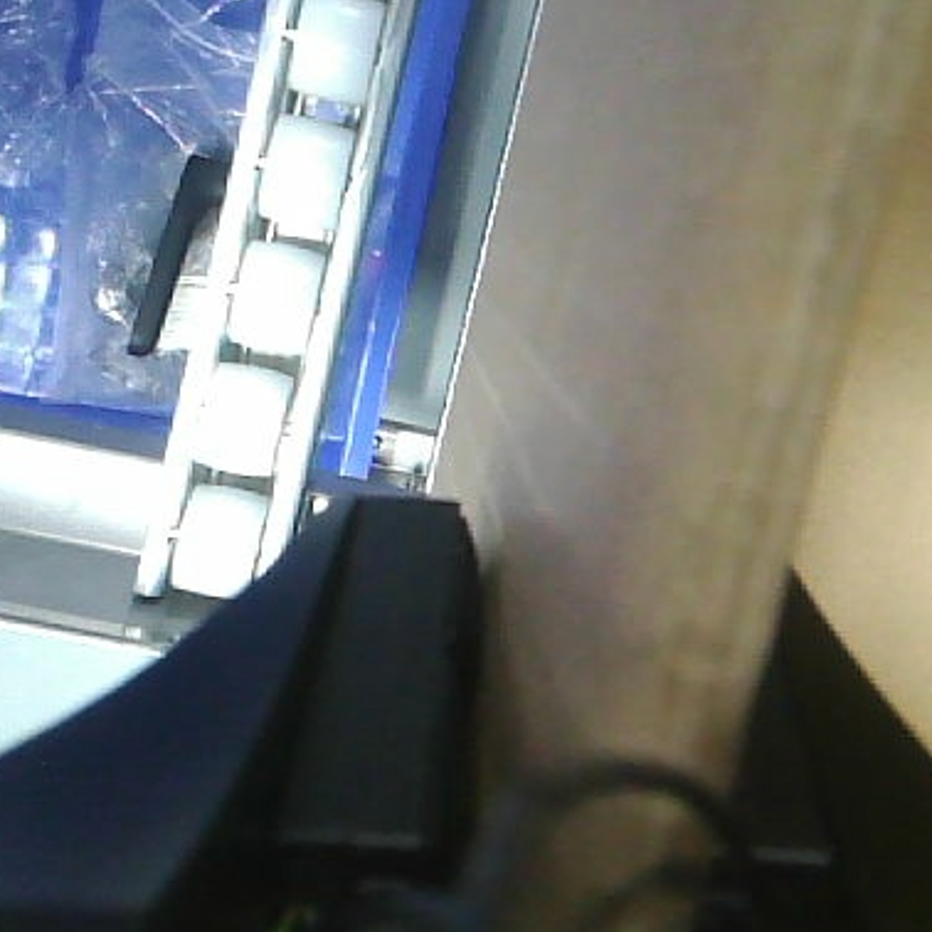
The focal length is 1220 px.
Assuming the axes x right, y up, z backward, what is the location of the rollers in inches relative to the camera?
Answer: -2.6, 1.9, -13.6
